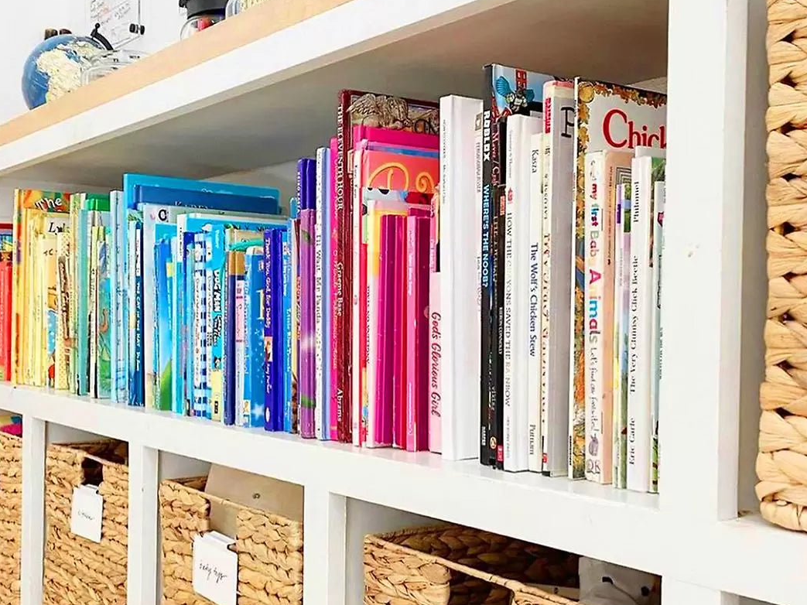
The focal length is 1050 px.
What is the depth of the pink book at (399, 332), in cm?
99.3
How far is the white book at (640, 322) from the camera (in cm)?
75.0
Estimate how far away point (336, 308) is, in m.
1.06
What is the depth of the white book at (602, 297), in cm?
78.5
